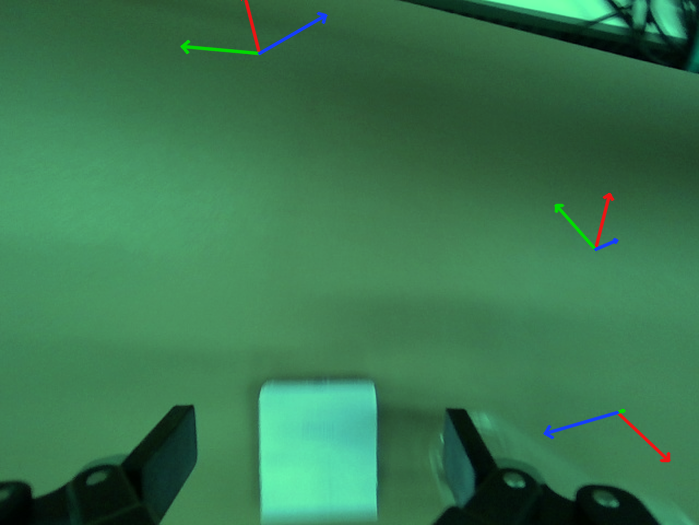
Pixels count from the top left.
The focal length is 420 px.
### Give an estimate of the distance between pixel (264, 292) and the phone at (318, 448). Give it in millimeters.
around 105mm

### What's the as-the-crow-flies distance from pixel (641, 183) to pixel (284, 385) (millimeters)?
around 288mm

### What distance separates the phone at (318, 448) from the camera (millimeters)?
around 266mm

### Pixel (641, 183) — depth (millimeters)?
around 301mm

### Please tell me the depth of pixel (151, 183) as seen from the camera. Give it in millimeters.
around 268mm

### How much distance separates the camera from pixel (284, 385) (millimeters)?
around 273mm

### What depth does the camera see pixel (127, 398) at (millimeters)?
around 272mm

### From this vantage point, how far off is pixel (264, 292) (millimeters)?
around 278mm

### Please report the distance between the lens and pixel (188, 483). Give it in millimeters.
around 277mm

